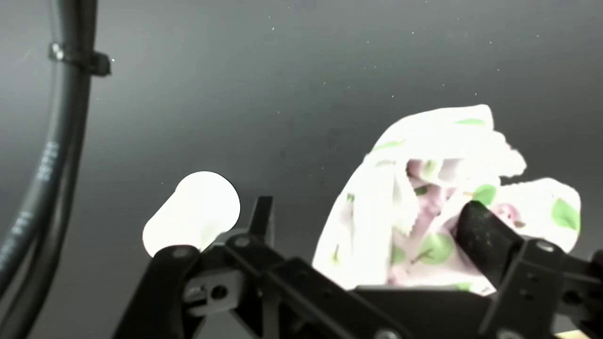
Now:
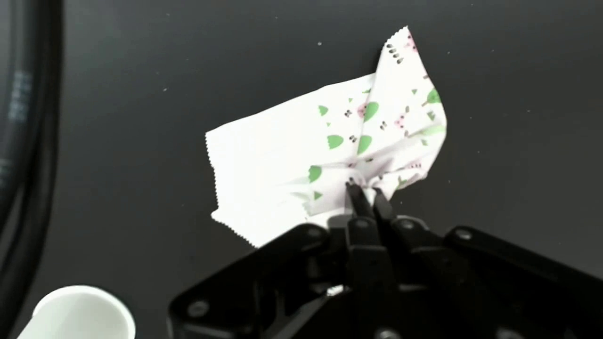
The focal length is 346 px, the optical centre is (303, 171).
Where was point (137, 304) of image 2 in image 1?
[243, 188]
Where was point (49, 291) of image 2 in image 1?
[185, 175]
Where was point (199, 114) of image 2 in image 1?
[293, 44]
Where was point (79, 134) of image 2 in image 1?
[216, 60]
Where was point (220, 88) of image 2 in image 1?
[307, 26]
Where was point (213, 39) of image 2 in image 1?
out of view
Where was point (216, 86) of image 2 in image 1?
[305, 24]
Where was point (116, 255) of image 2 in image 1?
[232, 149]
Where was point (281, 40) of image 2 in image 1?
out of view
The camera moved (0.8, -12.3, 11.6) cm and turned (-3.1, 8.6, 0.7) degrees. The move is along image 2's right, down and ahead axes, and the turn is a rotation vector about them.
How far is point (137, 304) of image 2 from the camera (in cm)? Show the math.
Same point in image 1: (243, 188)
Lens distortion: small
Without the rotation = (243, 188) rotated by (3.1, -8.6, -0.7) degrees = (188, 171)
Disparity in y = 171 - 304 = -133 px
Pixels from centre = 171 - 171 = 0 px
Depth = (focal length * move down - pixels from centre * move ahead) / disparity = (346 * (-12.3) - 0 * 11.6) / (-133) = (-4255.8 - 0) / (-133) = -4255.8 / (-133) = 32.0 cm
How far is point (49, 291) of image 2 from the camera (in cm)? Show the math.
Same point in image 1: (185, 175)
Lens distortion: small
Without the rotation = (185, 175) rotated by (3.1, -8.6, -0.7) degrees = (123, 158)
Disparity in y = 158 - 291 = -133 px
Pixels from centre = 158 - 171 = -13 px
Depth = (focal length * move down - pixels from centre * move ahead) / disparity = (346 * (-12.3) - (-13) * 11.6) / (-133) = (-4255.8 - (-150.8)) / (-133) = -4105 / (-133) = 30.9 cm
